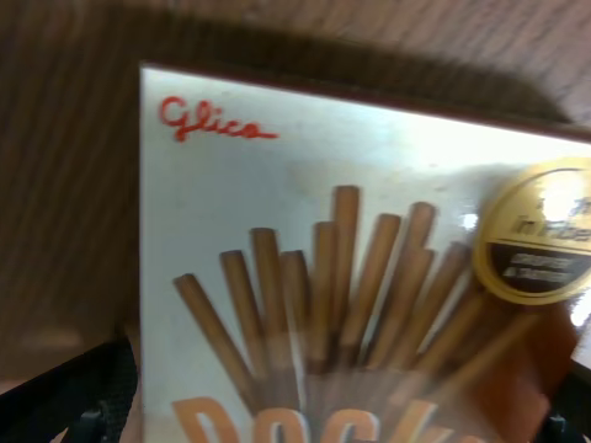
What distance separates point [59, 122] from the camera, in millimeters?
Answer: 78 millimeters, roughly.
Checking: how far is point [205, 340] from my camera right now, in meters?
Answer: I'd say 0.070 meters.
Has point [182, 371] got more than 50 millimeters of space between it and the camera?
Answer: Yes.
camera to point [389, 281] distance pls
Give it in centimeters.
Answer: Depth: 6.4 centimeters.
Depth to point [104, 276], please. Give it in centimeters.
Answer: Looks like 9.0 centimeters.
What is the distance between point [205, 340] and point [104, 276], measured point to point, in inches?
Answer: 1.4 inches
